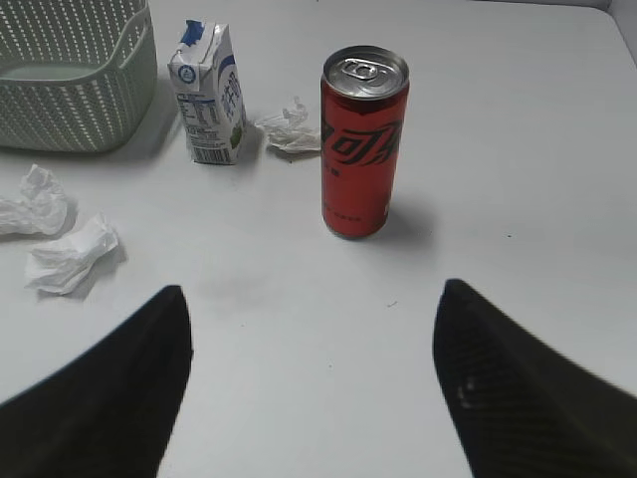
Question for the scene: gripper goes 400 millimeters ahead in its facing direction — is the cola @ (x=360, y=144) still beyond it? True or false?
false

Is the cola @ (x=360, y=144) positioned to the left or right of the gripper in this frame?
right

